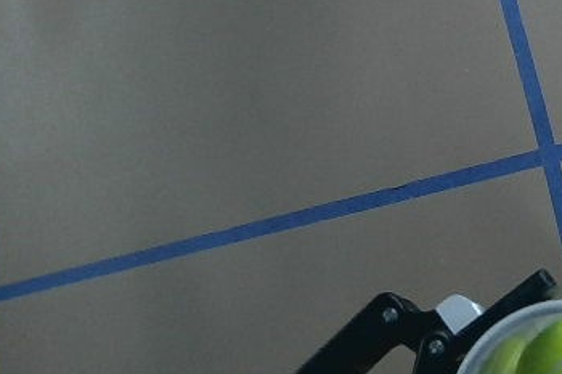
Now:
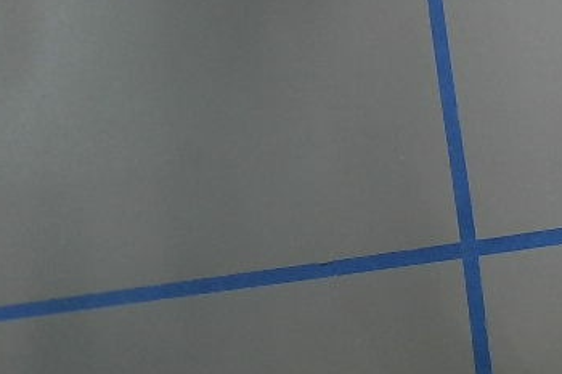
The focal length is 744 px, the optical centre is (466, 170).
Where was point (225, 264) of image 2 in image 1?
[297, 198]
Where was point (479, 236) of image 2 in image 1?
[558, 141]
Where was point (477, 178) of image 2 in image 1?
[551, 82]
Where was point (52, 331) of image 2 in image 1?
[127, 285]
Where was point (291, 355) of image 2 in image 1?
[375, 283]
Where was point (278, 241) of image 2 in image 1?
[349, 169]
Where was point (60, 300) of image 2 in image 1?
[132, 254]
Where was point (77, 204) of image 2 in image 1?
[140, 156]
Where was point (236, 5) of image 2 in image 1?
out of view
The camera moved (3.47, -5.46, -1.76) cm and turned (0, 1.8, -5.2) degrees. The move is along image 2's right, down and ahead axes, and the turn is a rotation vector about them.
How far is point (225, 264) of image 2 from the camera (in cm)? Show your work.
Match in image 1: (297, 198)
Lens distortion: small
Corrected for the turn = (297, 198) rotated by (0, -1.8, 5.2) degrees = (270, 182)
Disparity in y = 182 - 264 = -82 px
Pixels from centre = 182 - 170 = 12 px
Depth = (focal length * move down - pixels from centre * move ahead) / disparity = (744 * (-5.46) - 12 * (-1.76)) / (-82) = (-4062.24 - (-21.12)) / (-82) = -4041.12 / (-82) = 49.3 cm
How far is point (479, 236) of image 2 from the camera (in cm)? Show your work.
Match in image 1: (558, 141)
Lens distortion: small
Corrected for the turn = (558, 141) rotated by (0, -1.8, 5.2) degrees = (537, 148)
Disparity in y = 148 - 236 = -88 px
Pixels from centre = 148 - 170 = -22 px
Depth = (focal length * move down - pixels from centre * move ahead) / disparity = (744 * (-5.46) - (-22) * (-1.76)) / (-88) = (-4062.24 - 38.72) / (-88) = -4100.96 / (-88) = 46.6 cm
